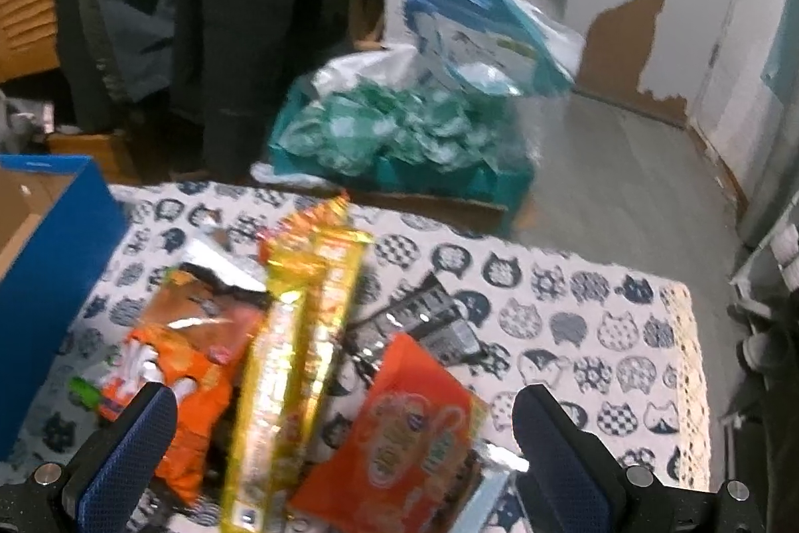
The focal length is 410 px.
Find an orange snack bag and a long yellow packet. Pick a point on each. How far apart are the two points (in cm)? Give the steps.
Orange snack bag: at (382, 488), depth: about 24.4 cm
Long yellow packet: at (264, 466), depth: about 23.6 cm
Offset in the image plane: about 7.8 cm
Depth offset = 24.4 - 23.6 = 0.8 cm
Total distance = sqrt(offset in the image plane^2 + depth offset^2) = sqrt(7.8^2 + 0.8^2) = 7.8 cm
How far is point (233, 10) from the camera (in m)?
0.41
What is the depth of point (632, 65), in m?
1.14
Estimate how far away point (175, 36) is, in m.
0.54
